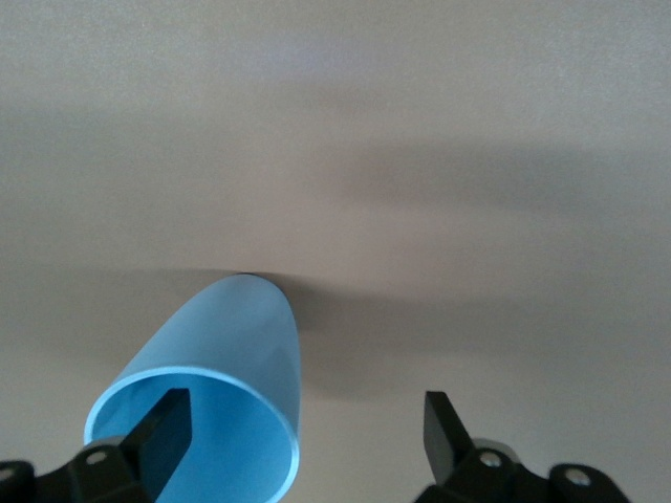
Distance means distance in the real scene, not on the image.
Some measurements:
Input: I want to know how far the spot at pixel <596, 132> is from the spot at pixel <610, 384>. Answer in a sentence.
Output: Measured point to point, the spot at pixel <596, 132> and the spot at pixel <610, 384> are 164 mm apart.
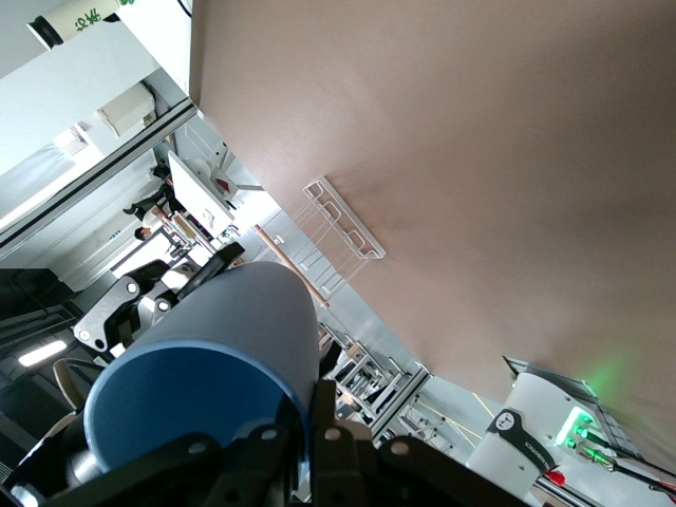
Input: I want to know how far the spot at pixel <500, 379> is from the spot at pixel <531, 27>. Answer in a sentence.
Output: Measured point to point, the spot at pixel <500, 379> and the spot at pixel <531, 27> are 856 mm apart.
